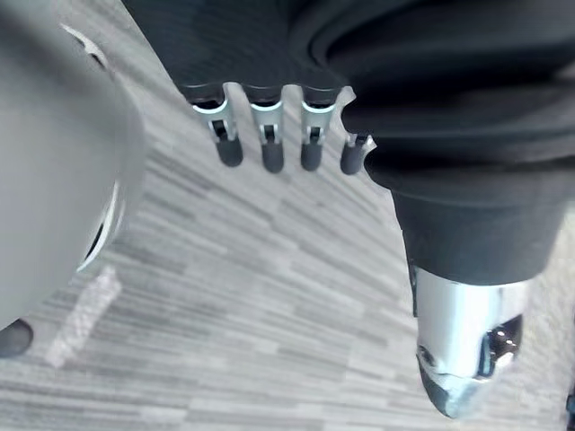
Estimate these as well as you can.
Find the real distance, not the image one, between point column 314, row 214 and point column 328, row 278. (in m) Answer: Around 0.199 metres.
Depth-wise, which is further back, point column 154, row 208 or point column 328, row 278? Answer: Point column 328, row 278.
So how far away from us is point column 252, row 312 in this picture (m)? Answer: Around 0.663 metres.
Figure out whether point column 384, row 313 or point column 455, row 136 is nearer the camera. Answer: Point column 455, row 136.
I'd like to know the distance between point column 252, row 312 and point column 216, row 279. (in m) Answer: Around 0.134 metres.
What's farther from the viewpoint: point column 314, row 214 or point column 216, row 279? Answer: Point column 314, row 214.
